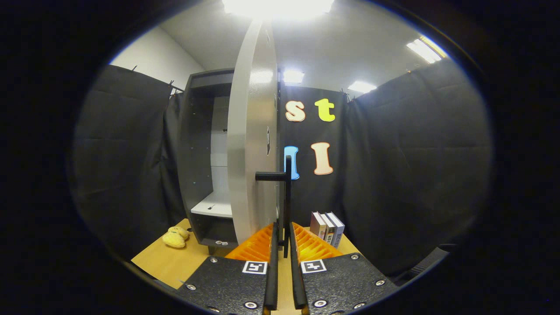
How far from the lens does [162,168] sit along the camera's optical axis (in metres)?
0.857

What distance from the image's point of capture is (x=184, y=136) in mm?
443

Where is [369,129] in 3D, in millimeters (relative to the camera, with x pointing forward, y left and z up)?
(860, -615, 272)

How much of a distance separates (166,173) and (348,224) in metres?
1.520

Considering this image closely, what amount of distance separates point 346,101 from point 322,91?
0.768ft

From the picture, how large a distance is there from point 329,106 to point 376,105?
415mm

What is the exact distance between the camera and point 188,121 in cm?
45.6

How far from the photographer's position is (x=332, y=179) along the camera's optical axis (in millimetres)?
1022

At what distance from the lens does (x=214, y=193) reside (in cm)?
68.8

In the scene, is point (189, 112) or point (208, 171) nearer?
point (189, 112)

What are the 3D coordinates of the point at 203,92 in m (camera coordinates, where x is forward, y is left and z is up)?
(0.501, 0.361, 0.370)

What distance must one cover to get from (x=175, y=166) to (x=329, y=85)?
2.417 metres

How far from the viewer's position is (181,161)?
1.413 ft

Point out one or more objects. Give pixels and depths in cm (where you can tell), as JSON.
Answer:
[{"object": "white shelf", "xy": [213, 205], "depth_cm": 53.4}, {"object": "grey cabinet", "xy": [205, 158], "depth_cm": 65.9}, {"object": "yellow plush toy", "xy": [176, 236]}, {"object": "wooden table", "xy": [170, 264]}]

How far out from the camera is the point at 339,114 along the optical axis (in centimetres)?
107.4

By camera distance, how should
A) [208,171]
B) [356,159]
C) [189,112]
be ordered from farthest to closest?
[356,159], [208,171], [189,112]

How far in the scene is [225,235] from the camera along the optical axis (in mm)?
558

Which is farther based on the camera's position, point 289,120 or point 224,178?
point 289,120
